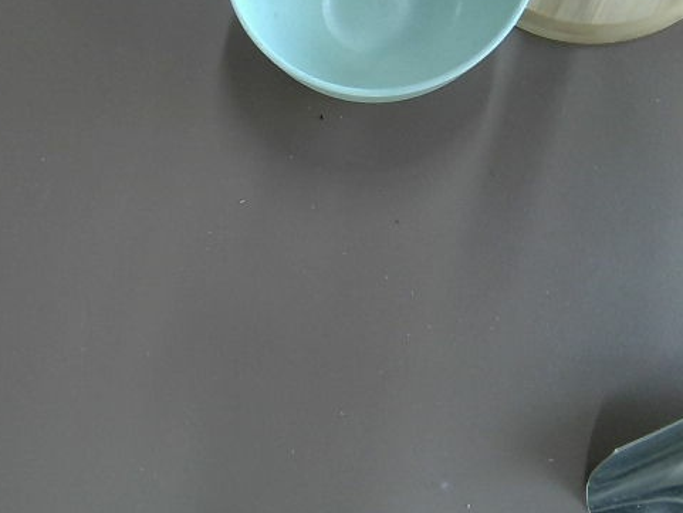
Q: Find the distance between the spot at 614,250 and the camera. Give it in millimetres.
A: 320 millimetres
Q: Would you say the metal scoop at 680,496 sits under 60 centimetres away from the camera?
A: yes
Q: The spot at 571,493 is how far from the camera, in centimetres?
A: 31.2 centimetres
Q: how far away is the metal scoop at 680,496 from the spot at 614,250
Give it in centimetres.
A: 11.1 centimetres
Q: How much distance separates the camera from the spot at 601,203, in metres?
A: 0.322 metres
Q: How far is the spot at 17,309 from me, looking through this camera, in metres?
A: 0.331 metres
